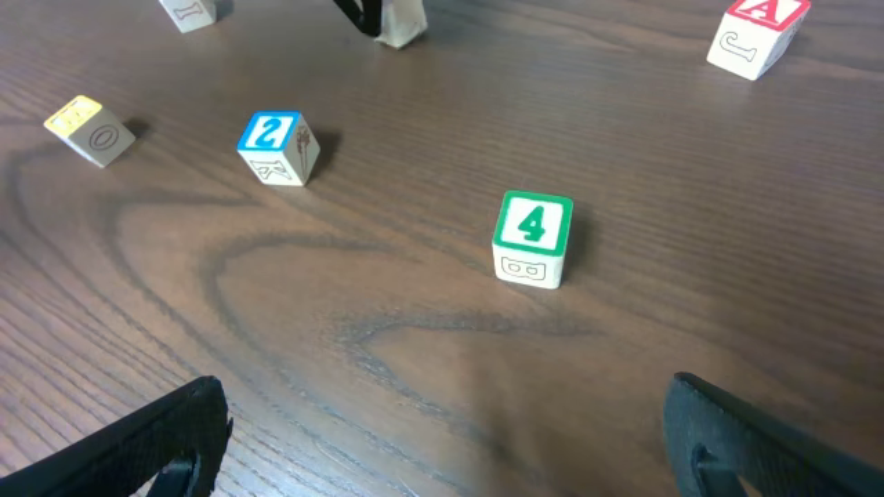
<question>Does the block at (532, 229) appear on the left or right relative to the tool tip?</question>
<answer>right</answer>
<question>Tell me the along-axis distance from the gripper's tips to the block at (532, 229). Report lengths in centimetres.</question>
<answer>10.1 cm</answer>
